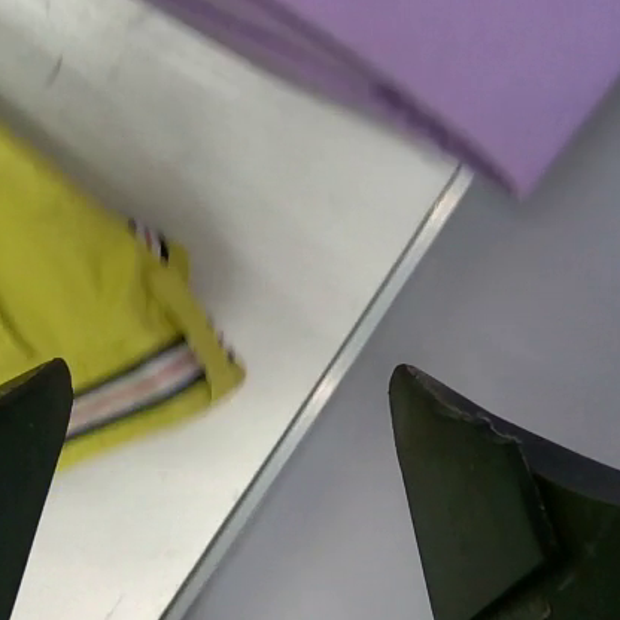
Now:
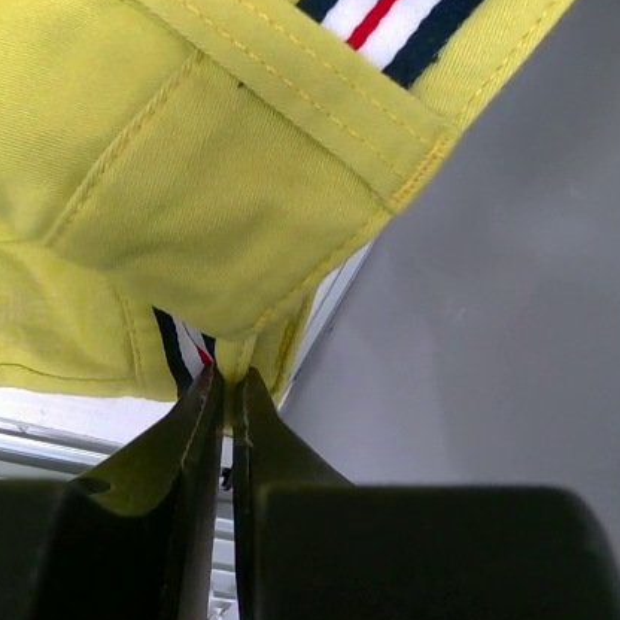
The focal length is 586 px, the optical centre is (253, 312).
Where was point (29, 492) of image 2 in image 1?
on the gripper
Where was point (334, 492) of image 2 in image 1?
on the gripper
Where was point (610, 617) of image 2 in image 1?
on the gripper
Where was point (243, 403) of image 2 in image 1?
on the gripper
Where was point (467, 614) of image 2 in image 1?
on the gripper
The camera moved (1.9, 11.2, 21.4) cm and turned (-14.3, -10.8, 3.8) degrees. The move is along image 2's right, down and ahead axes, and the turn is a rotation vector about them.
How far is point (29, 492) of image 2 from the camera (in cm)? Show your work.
Same point in image 1: it moves with the camera, so can't triangulate
Depth by eye ≈ 3.4 cm
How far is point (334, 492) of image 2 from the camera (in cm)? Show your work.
Same point in image 1: it moves with the camera, so can't triangulate
Depth by eye ≈ 3.5 cm
